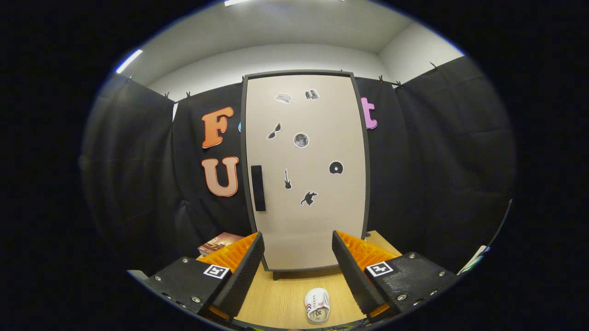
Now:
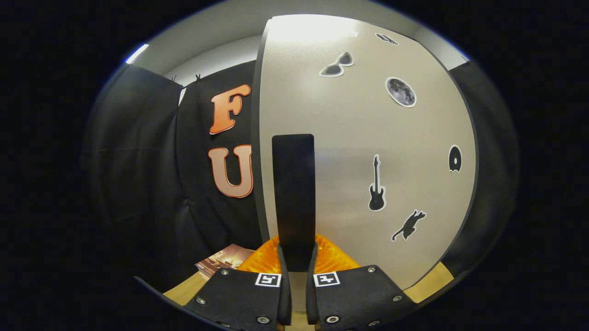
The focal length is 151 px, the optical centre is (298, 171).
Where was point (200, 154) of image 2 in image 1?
[194, 163]
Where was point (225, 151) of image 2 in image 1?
[215, 161]
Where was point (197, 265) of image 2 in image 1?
[199, 248]
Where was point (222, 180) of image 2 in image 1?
[214, 184]
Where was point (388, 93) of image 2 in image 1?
[295, 145]
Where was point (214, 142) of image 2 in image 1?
[206, 154]
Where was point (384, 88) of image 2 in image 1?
[295, 142]
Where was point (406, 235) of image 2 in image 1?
[309, 203]
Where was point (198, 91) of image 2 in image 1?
[189, 108]
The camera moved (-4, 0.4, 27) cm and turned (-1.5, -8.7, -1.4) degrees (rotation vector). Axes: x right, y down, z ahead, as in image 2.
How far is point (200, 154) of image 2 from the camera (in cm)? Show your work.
Same point in image 1: (194, 163)
Lens distortion: too large to triangulate
Estimated depth ≈ 72.7 cm
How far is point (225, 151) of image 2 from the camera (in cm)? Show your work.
Same point in image 1: (215, 161)
Lens distortion: too large to triangulate
Estimated depth ≈ 68.9 cm
